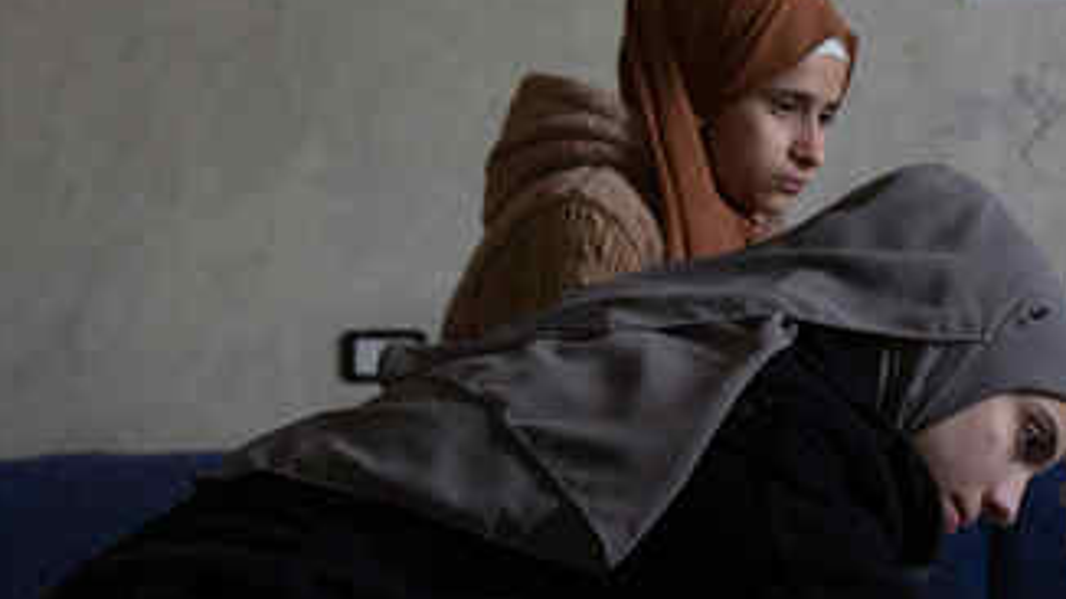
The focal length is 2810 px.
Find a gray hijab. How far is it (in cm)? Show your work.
Pixel: (688, 361)
Endpoints: (217, 472), (1048, 263)
Size in the image = sqrt((1048 - 217)^2 + (472 - 263)^2) = 857 px
Real size: about 61.1 cm
Depth = focal length * real size / size in the image = 2810 * 61.1 / 857 = 200.3 cm
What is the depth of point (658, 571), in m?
1.96
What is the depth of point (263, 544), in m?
1.96
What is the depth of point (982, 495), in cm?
210.1
